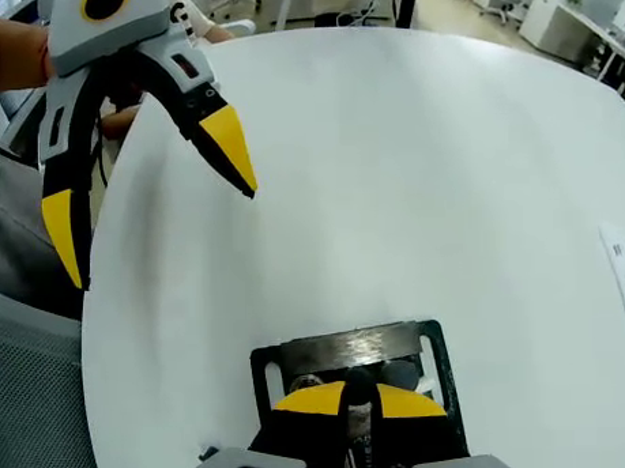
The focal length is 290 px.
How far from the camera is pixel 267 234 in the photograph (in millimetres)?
235

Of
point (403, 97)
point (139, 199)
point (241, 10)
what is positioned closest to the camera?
point (139, 199)

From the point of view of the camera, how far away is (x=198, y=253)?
0.231m

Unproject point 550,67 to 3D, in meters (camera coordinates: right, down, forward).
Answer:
(0.531, -0.404, 0.411)

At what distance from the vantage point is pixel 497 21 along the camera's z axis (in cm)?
245.5

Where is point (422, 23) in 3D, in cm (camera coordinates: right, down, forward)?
(98.4, -208.0, 211.3)

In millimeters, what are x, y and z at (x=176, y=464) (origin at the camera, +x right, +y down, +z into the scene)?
(-112, 171, 149)

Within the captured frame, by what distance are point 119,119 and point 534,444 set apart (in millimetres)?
995

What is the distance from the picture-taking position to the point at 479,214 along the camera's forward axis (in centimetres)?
23.3

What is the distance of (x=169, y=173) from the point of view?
10.92 inches

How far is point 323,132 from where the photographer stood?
0.289m

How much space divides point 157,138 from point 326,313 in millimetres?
291

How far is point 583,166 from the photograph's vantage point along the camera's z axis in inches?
10.38

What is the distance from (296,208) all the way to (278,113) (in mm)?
135

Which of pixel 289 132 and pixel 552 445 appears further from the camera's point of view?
pixel 289 132

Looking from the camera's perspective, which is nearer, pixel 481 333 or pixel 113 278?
pixel 481 333

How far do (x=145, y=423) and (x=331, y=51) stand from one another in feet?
1.670

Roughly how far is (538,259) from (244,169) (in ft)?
0.844

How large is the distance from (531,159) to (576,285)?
0.161m

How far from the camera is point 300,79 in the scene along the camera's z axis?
34.3 centimetres

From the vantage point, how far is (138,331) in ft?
0.660

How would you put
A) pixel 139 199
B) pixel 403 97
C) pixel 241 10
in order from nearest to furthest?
pixel 139 199 → pixel 403 97 → pixel 241 10

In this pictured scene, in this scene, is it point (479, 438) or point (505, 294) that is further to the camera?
point (505, 294)
